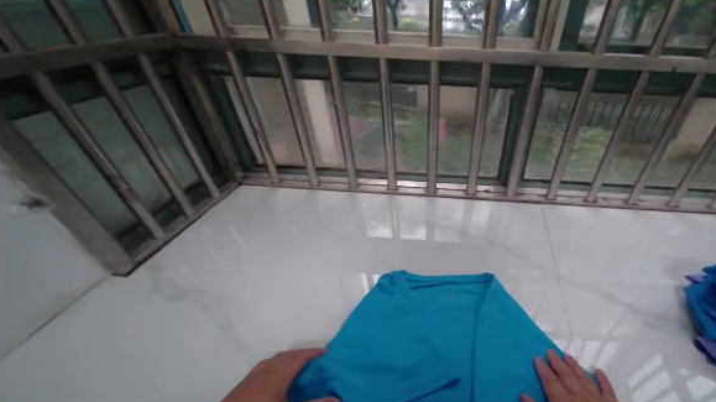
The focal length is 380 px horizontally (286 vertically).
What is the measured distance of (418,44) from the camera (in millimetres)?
735

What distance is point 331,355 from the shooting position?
56.3 cm

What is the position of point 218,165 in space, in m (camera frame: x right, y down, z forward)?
(-0.325, -0.112, 1.068)

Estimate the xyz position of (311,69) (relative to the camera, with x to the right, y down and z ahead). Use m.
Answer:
(-0.084, -0.364, 0.875)

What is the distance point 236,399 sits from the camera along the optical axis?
447 mm

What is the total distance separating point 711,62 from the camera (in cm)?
57.9

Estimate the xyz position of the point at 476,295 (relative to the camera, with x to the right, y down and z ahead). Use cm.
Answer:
(20.8, 21.8, 63.4)

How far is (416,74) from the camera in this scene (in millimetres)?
793

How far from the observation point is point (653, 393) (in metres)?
1.405

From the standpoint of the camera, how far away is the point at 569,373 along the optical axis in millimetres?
449

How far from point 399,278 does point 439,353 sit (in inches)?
7.73

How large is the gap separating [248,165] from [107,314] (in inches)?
21.86

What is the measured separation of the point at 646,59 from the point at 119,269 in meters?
1.079

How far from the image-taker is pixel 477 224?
109.2 cm

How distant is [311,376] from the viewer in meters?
0.535
